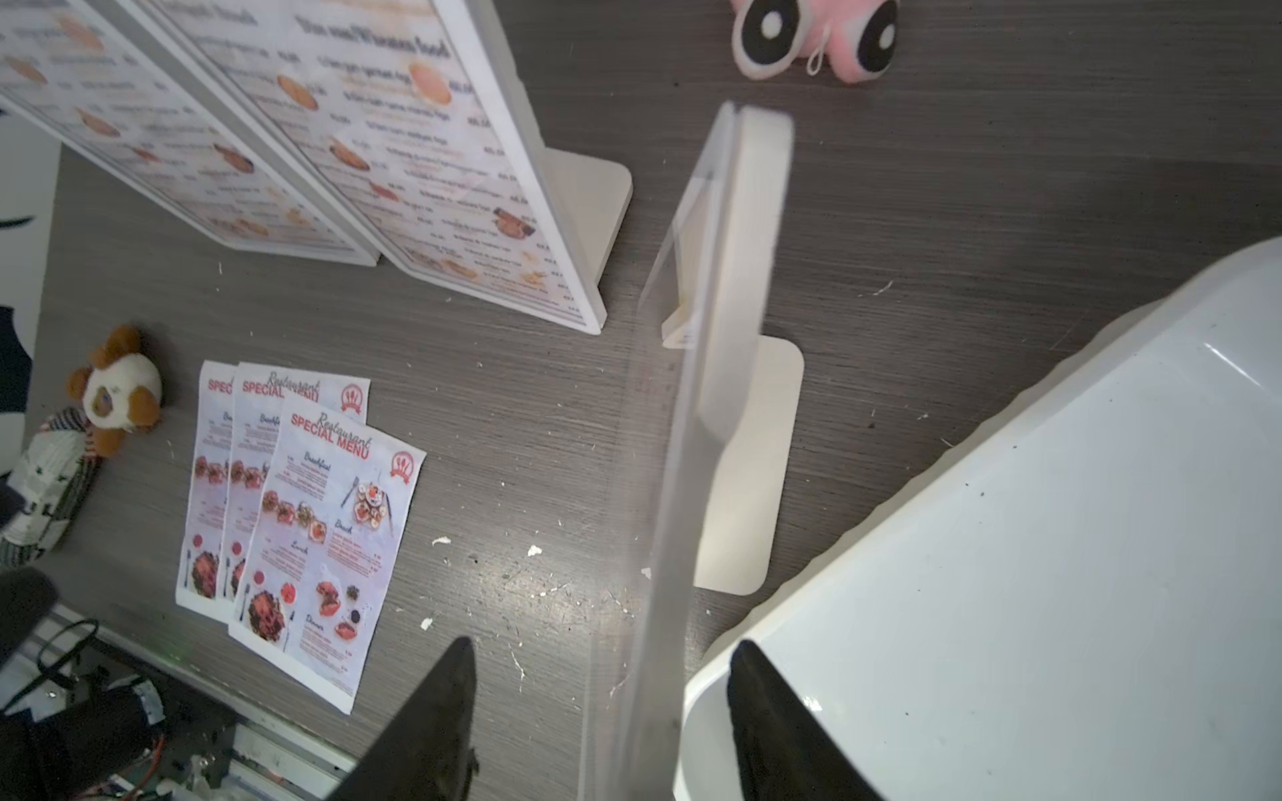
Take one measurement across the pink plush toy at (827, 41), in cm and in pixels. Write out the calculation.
Physical size ≈ 8.8 cm
Endpoints: (732, 41), (895, 41)
Apparent size = 895 - 732 = 163 px
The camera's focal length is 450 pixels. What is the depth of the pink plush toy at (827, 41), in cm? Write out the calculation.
Depth = focal length × physical size / apparent size = 450 × 8.8 / 163 = 24.3 cm
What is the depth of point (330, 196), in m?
0.256
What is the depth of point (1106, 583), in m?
0.225
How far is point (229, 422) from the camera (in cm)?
38.9
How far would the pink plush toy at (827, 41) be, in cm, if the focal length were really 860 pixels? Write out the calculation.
Depth = focal length × physical size / apparent size = 860 × 8.8 / 163 = 46.4 cm
